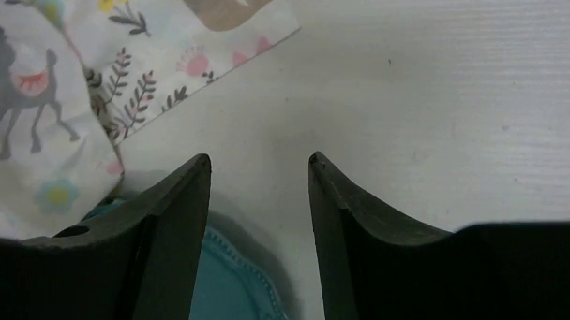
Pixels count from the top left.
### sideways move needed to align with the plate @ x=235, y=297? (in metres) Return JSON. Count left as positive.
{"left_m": 0.021}

